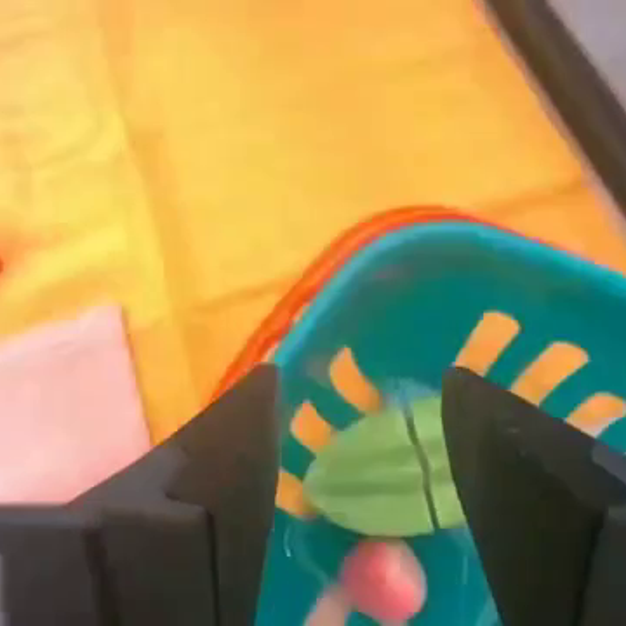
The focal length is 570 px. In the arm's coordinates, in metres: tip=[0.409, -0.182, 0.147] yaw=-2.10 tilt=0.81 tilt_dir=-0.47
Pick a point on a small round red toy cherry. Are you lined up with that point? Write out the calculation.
Small round red toy cherry: pixel (381, 571)
Where the gripper would land if lowered vertically: (345, 494)
Gap right in the image ~ 0.013 m
Gap up in the image ~ -0.027 m
Image right, in the arm's axes = (cos(yaw), sin(yaw)) = (cos(-2.10), sin(-2.10)) = (-0.505, -0.863)
Image up, in the arm's axes = (-sin(yaw), cos(yaw)) = (0.863, -0.505)
Move = gap right * image right + gap up * image up = 0.013 * (-0.505, -0.863) + (-0.027) * (0.863, -0.505) = (-0.030, 0.002) m
Goal = tip + move = (0.409, -0.182) + (-0.030, 0.002) = (0.379, -0.180) m
Distance to move = sqrt((-0.030)**2 + 0.002**2) = 0.030 m
Lined up (within 0.02 m)? 0.030 >= 0.02, so no
